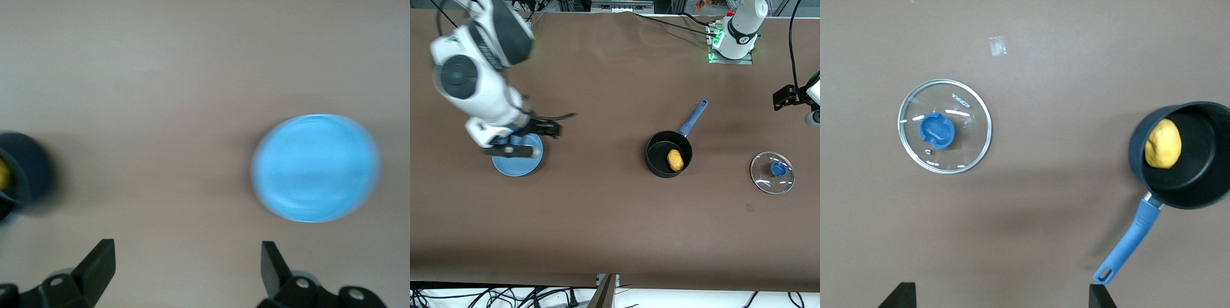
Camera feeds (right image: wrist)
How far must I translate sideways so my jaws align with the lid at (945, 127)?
Around 119 mm to the left.
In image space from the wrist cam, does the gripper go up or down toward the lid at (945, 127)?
Shift up, then it points at the lid at (945, 127).
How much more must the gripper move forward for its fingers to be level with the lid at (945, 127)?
Approximately 338 mm.
